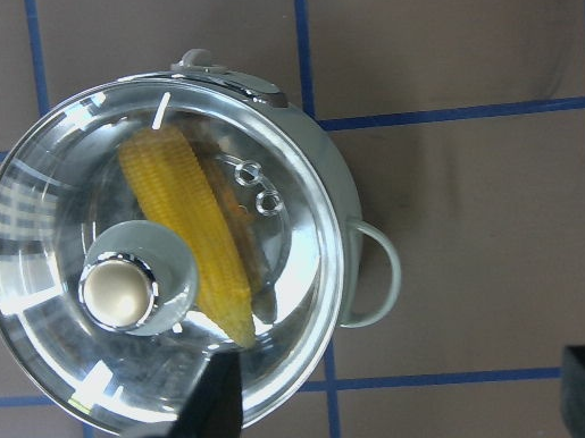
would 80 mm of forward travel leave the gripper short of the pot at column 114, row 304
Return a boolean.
True
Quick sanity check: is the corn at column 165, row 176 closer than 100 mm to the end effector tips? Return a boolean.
False
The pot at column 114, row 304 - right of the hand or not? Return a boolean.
False
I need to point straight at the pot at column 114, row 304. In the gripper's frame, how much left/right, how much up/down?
145 mm left and 29 mm down
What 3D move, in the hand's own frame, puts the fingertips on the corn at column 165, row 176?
152 mm left, 30 mm up and 224 mm forward
